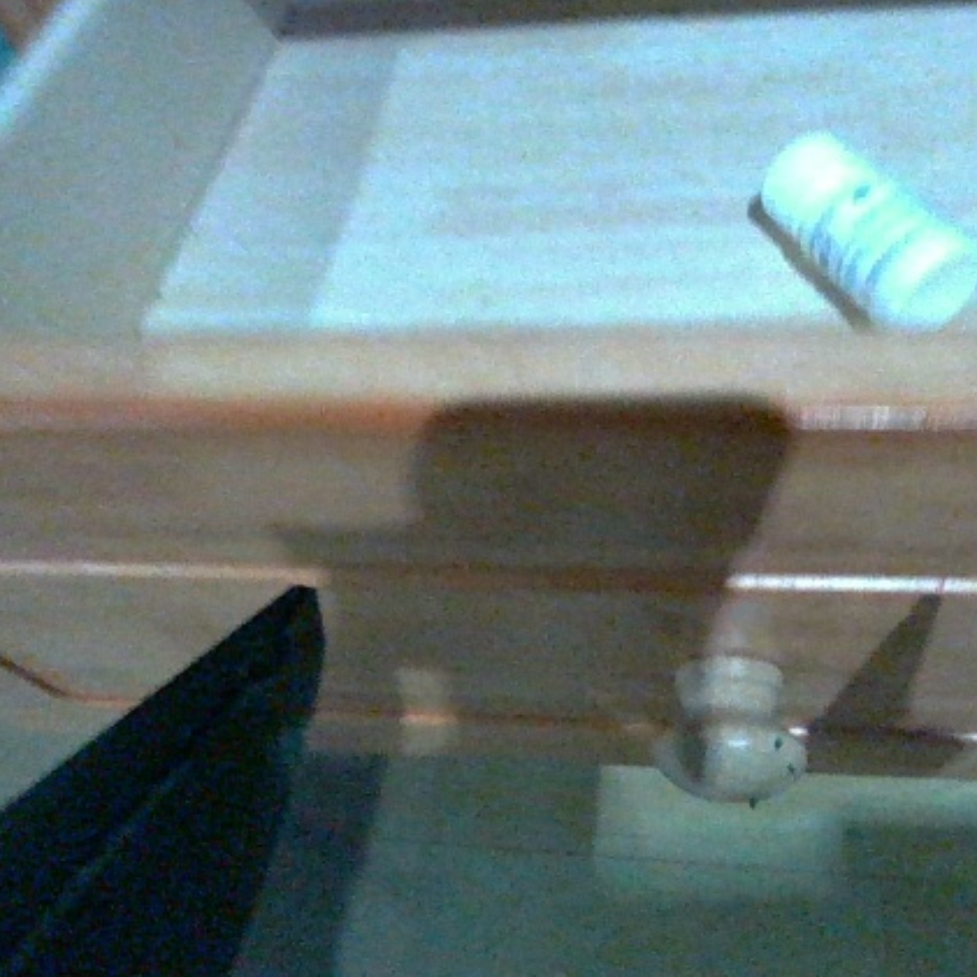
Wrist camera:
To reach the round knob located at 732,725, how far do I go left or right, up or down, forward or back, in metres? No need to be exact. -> 0.01 right, 0.05 down, 0.03 forward
